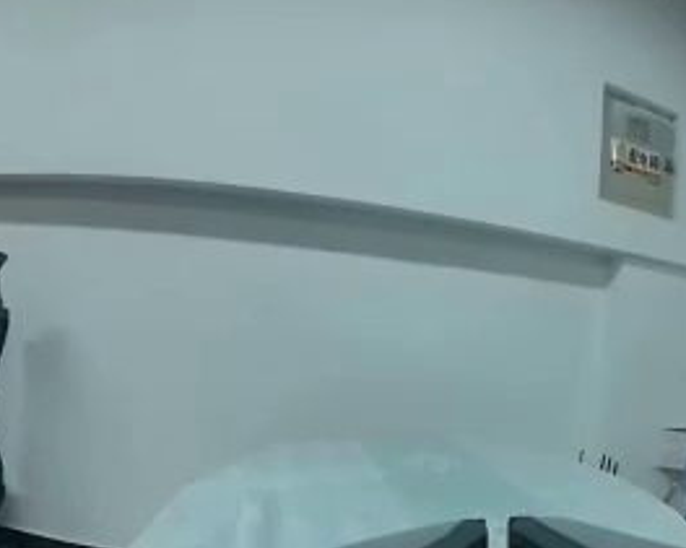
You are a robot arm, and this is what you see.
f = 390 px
Which is further into the scene, the spot at (344,211) or the spot at (424,512)? Answer: The spot at (344,211).
What is the distance between the camera and the spot at (401,344)? Round it. Answer: It's roughly 5 feet from the lens.
How far is the spot at (508,414) from me, looking through this camera? Round it. Answer: The spot at (508,414) sits about 4 feet away.
what depth is the spot at (315,349) at
Round it. Answer: 5 feet or so.
